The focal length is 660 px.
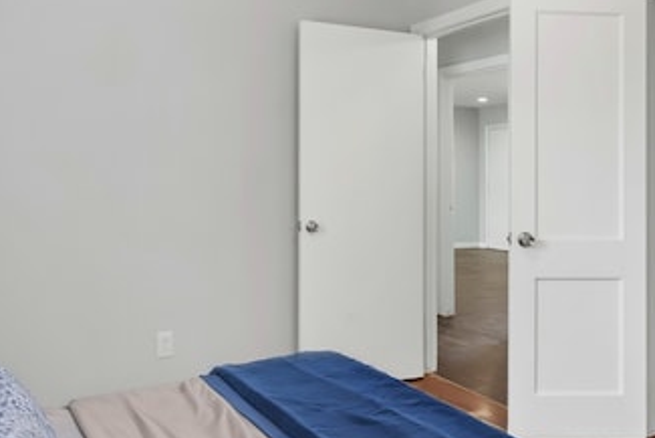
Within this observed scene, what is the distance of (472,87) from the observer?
26.9 feet

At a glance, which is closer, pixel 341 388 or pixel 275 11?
pixel 341 388

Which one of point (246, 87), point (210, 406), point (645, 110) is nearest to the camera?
point (210, 406)

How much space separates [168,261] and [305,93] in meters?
1.20

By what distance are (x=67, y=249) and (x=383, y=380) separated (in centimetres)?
185

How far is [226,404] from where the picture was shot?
2.10 m

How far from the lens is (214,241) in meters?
3.66

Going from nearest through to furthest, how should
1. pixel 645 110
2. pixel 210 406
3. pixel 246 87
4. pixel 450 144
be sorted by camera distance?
pixel 210 406, pixel 645 110, pixel 246 87, pixel 450 144

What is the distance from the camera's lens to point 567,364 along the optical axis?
3.15 meters

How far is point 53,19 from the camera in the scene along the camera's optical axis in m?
3.23

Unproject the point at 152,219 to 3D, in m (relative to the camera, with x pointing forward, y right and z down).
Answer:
(3.50, -0.91, 0.00)

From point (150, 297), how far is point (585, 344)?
2.20 metres

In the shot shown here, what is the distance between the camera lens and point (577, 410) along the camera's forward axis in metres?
3.14

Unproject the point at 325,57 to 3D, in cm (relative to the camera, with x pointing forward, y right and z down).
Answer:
(380, -1, -93)

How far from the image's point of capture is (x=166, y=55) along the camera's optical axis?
137 inches

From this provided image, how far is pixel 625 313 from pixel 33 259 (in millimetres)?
2843

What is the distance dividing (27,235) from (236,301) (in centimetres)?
113

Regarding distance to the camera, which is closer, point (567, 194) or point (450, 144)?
point (567, 194)

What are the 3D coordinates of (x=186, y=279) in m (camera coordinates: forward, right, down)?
(3.60, -0.75, 0.32)

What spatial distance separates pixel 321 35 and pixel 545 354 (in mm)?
2110

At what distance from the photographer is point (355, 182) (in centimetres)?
390

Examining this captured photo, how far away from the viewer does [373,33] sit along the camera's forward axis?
3910 millimetres

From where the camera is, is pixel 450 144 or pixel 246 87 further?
pixel 450 144
